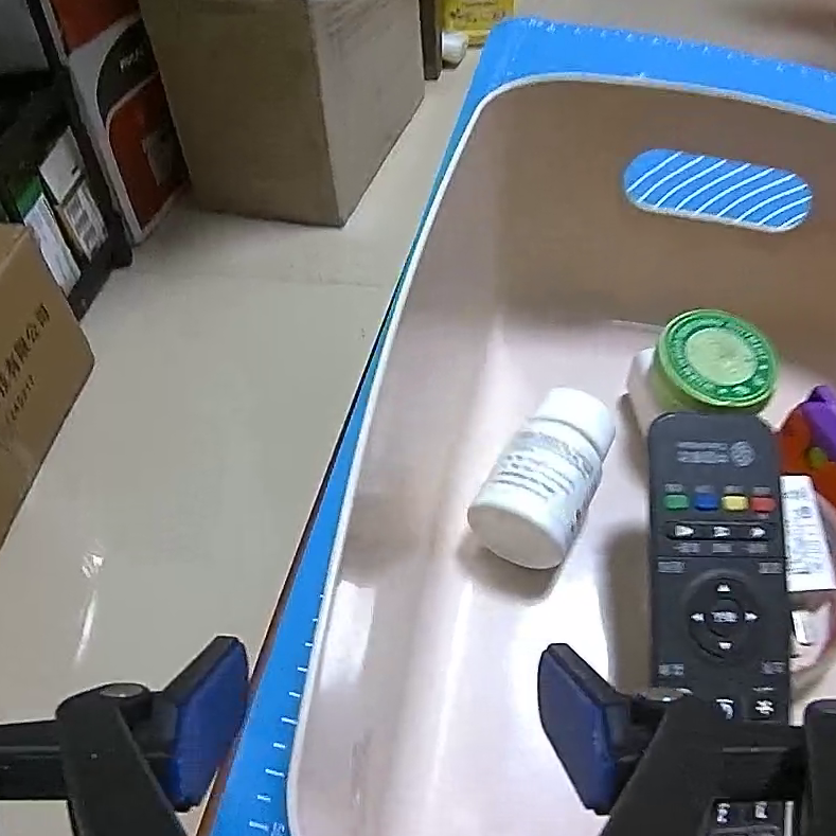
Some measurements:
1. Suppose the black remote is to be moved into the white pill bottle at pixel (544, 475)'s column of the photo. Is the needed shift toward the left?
Yes.
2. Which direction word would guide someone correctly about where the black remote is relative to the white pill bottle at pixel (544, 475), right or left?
Right.
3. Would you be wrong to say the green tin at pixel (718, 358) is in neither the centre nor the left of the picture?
No.
